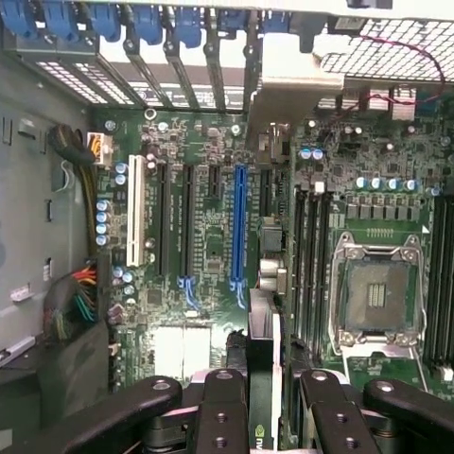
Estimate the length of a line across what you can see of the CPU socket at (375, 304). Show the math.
Real size ≈ 8.0 cm
Edge pixels: (375, 244), (375, 341)
Size in pixels = 341 − 244 = 97 px
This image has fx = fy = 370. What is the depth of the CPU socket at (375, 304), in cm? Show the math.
Depth = focal length × real size / size in pixels = 370 × 8.0 / 97 = 30.5 cm
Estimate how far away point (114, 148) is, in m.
0.296
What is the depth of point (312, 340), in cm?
30.7
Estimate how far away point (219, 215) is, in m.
0.302
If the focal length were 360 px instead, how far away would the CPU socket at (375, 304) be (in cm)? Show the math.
Depth = focal length × real size / size in pixels = 360 × 8.0 / 97 = 29.7 cm
